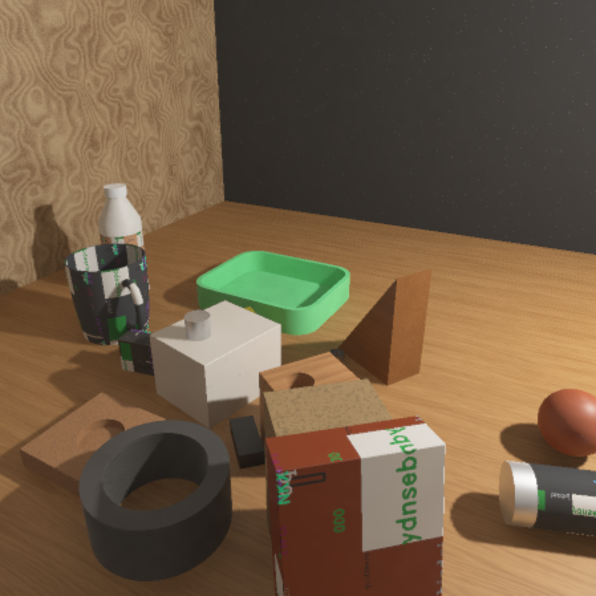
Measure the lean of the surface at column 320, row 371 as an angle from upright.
About 90°.
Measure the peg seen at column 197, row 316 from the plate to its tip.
About 2.1 cm.
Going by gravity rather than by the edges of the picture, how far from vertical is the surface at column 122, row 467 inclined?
About 0°.
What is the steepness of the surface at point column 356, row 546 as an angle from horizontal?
About 78°.
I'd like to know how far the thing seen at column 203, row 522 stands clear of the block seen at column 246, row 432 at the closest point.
About 2.0 cm.
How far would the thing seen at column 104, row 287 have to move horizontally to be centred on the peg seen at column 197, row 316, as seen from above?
About 19.0 cm.
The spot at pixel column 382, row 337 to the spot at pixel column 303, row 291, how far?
About 23.5 cm.
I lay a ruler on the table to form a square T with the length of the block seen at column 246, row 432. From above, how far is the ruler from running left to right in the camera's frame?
About 16°.
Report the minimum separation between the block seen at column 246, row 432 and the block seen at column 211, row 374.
About 1.8 cm.
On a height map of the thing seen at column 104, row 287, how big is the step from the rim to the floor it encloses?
About 9.4 cm.
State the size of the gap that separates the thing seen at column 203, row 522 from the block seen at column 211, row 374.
About 4.8 cm.
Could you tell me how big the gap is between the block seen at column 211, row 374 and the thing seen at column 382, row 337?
About 9.3 cm.
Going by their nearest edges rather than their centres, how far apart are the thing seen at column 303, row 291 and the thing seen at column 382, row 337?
About 4.7 cm.
